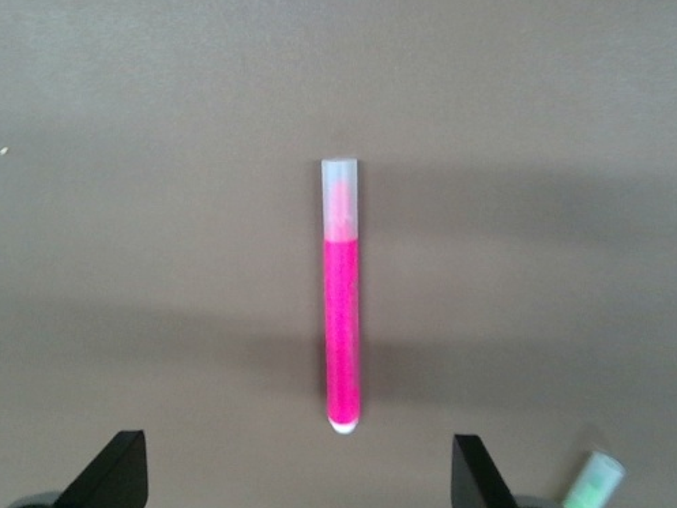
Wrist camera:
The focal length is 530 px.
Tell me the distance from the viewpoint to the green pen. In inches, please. 10.6 in
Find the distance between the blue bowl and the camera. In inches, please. not in the image
